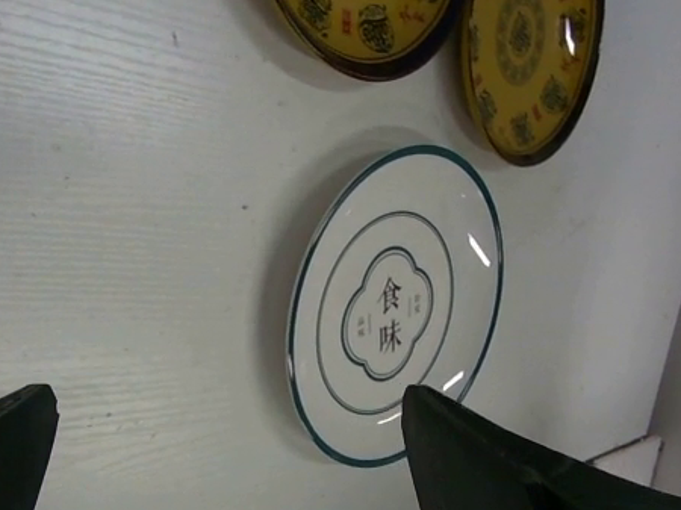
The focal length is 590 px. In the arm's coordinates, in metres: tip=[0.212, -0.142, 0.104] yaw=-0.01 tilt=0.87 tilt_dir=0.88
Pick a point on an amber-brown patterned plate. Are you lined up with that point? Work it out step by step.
Amber-brown patterned plate: at (533, 14)
Spot straight below the gripper: (86, 322)
Gap right in the picture ≈ 0.292 m
Gap up in the picture ≈ 0.149 m
Picture right, in the arm's axes = (cos(yaw), sin(yaw)) = (cos(-0.01), sin(-0.01)) = (1.000, -0.010)
Picture up, in the arm's axes = (-sin(yaw), cos(yaw)) = (0.010, 1.000)
Move = gap right × picture right + gap up × picture up = 0.292 × (1.000, -0.010) + 0.149 × (0.010, 1.000) = (0.293, 0.146) m
New position = tip + move = (0.212, -0.142) + (0.293, 0.146) = (0.505, 0.004) m
Distance to move = √(0.293² + 0.146²) = 0.327 m
Lined up (within 0.02 m)? 0.327 ≥ 0.02, so no
